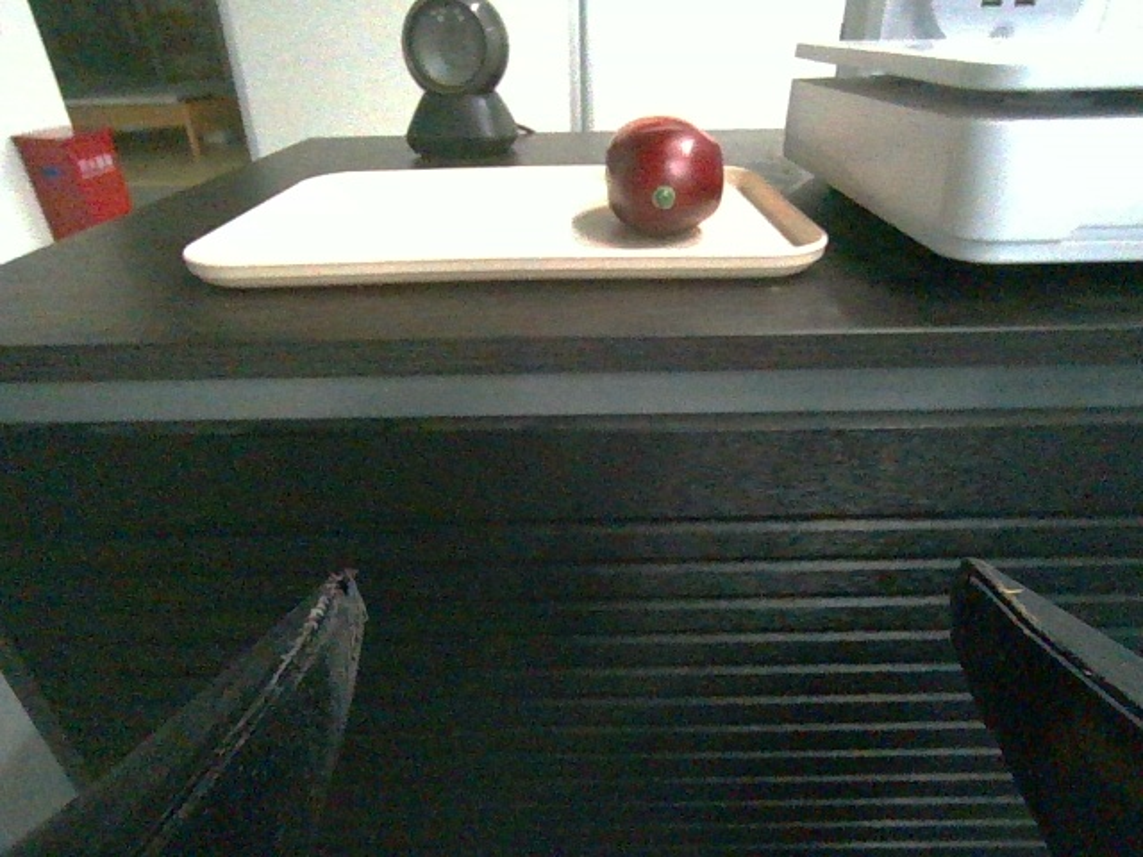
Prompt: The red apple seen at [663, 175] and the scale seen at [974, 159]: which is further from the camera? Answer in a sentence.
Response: The farther one is the red apple.

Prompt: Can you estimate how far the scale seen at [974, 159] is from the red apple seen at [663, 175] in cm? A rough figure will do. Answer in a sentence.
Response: I'd say 14 centimeters.

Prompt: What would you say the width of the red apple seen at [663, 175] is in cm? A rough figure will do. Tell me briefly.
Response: About 6 centimeters.

